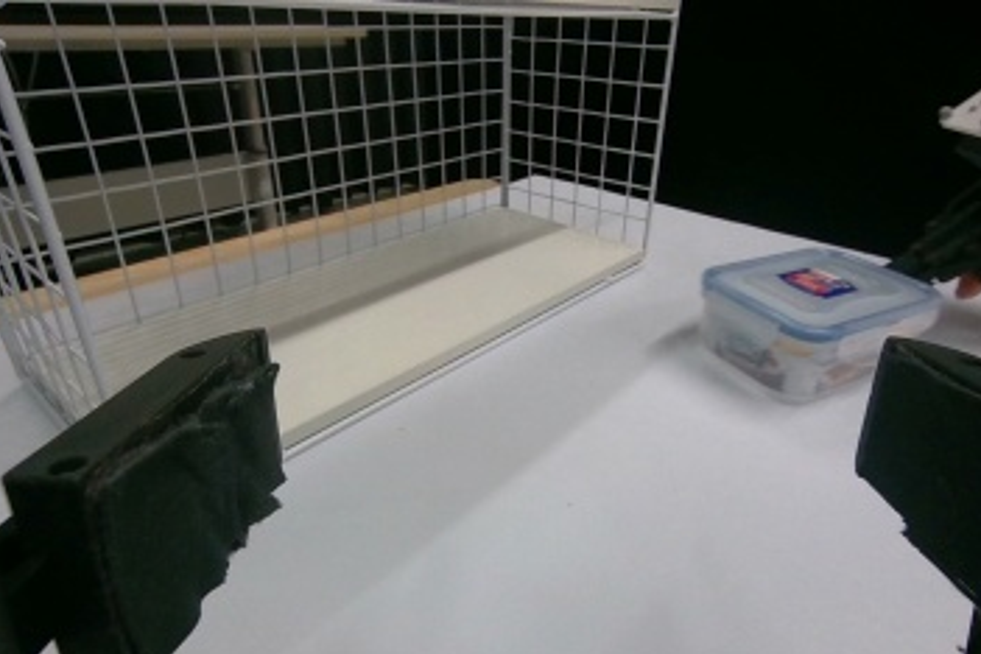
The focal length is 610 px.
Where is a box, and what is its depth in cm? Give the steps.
Location: (806, 308)
Endpoints: (702, 325), (929, 325)
Span in pixels = 929 - 702 = 227 px
Actual span ≈ 12.7 cm
Distance = focal length * actual span / span in pixels = 610 * 12.7 / 227 = 34.1 cm
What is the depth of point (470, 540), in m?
0.245
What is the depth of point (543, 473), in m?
0.282
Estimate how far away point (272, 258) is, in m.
0.453
